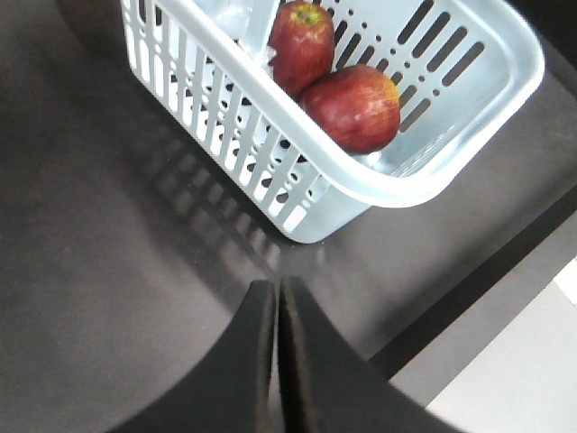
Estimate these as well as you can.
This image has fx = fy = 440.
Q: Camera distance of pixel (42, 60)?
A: Roughly 36.6cm.
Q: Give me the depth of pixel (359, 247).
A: Roughly 36.7cm.
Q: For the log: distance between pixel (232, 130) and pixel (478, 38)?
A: Roughly 18.6cm.
